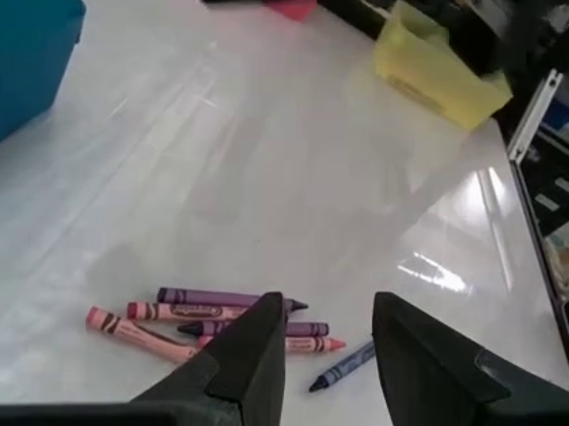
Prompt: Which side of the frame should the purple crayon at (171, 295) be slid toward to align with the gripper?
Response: Right.

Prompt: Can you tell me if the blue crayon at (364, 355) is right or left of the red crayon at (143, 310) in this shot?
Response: Right.

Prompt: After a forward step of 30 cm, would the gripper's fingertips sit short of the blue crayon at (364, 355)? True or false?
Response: False.

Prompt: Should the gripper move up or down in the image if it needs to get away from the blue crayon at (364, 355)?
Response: Up.

